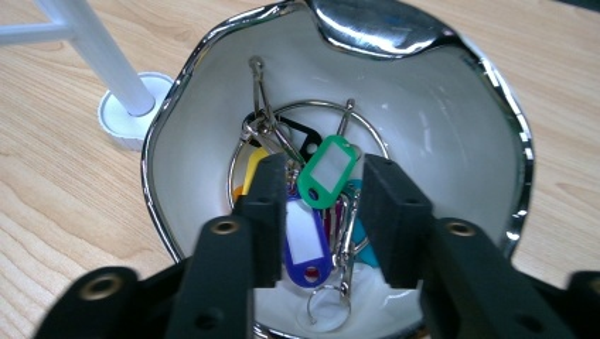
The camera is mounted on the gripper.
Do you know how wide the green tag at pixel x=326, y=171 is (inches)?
0.9 in

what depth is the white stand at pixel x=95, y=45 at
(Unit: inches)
6.4 in

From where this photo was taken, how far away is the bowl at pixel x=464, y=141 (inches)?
3.9 in

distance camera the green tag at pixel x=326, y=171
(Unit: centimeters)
15.0 cm

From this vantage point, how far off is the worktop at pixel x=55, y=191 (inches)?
8.1 in

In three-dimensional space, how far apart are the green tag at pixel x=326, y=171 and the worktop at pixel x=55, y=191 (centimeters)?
18.5 cm

